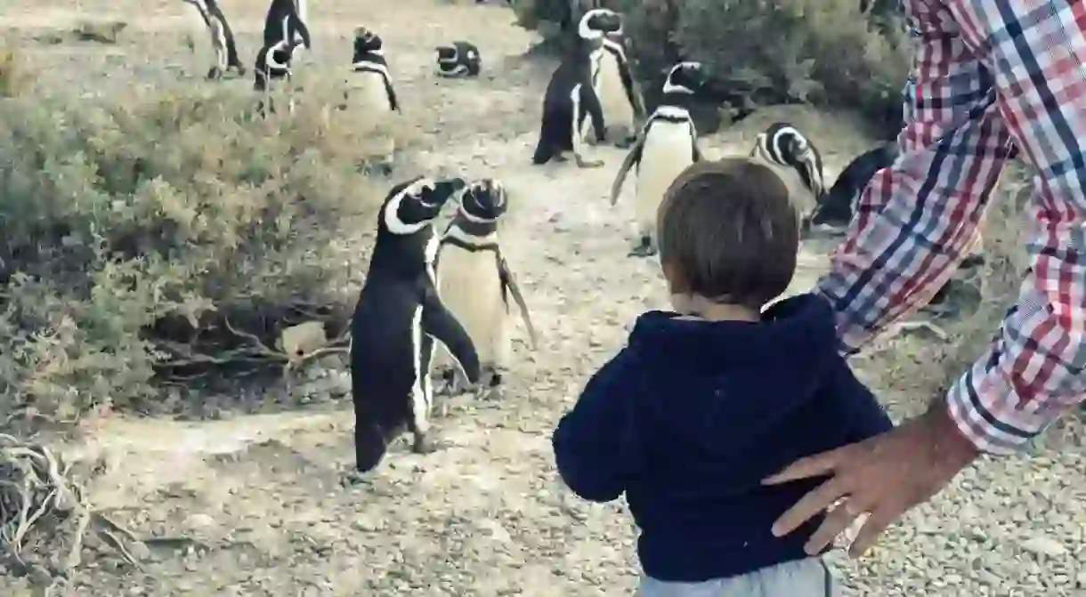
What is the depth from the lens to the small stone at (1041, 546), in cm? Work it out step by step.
Edge pixels: (1022, 541), (1066, 551)
Actual size parallel to the image plane ≈ 8.6 cm
Size in pixels = √((1066 - 1022)² + (551 - 541)²) = 45 px
Focal length ≈ 1330 px
Distance = focal length × actual size / size in pixels = 1330 × 8.6 / 45 = 254.2 cm
